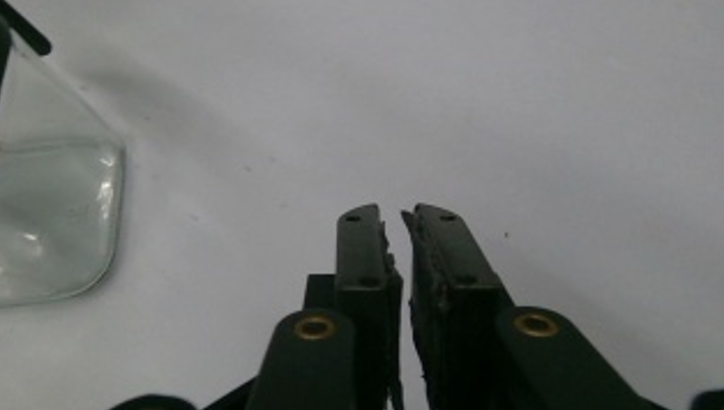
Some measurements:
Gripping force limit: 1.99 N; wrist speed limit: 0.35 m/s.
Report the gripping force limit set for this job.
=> The gripping force limit is 1.99 N.
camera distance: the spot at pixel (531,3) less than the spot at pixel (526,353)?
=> No.
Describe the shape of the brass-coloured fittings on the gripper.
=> Small round rings.
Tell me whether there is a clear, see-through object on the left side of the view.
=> Yes, a clear, see-through object is partly visible at the left edge.
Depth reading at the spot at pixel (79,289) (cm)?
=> 18.3 cm.
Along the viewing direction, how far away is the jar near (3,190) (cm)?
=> 20.3 cm.
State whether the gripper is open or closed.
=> The gripper is nearly closed, with just a narrow gap between its fingers.
